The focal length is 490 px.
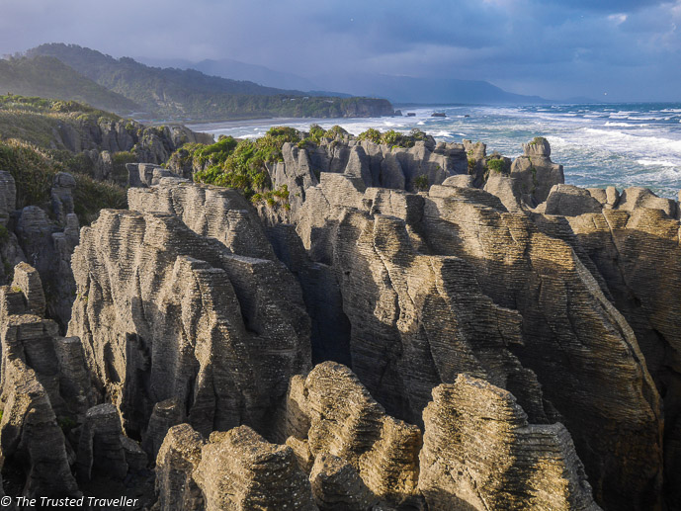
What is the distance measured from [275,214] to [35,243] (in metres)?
15.2

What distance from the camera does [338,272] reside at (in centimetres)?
1455

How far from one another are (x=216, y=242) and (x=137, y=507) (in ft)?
20.9

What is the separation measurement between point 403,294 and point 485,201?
5267mm

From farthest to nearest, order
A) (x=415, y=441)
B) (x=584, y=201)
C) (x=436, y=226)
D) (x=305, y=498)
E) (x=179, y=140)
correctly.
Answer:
(x=179, y=140), (x=584, y=201), (x=436, y=226), (x=415, y=441), (x=305, y=498)

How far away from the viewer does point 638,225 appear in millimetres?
15219

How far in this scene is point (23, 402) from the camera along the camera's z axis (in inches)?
383

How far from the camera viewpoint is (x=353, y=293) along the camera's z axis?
1378 cm

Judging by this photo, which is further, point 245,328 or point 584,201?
point 584,201

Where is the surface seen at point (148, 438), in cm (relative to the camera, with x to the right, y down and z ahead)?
(-456, 435, 1171)

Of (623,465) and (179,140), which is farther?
(179,140)

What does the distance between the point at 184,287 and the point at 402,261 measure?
5.32m

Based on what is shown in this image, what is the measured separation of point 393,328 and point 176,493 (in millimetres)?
6242

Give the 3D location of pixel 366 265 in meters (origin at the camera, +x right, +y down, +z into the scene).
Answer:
(0.69, 0.27, 13.22)

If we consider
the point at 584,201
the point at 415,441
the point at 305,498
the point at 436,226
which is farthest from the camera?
the point at 584,201

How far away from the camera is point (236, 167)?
4362cm

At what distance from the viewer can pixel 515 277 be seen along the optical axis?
1320cm

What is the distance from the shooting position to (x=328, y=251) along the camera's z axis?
16906 millimetres

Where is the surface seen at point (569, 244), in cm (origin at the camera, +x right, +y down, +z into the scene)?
(642, -30, 1377)

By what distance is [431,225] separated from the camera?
585 inches

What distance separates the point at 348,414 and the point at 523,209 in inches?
529

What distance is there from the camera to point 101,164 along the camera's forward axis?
51.6 m

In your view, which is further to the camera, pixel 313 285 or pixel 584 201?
pixel 584 201
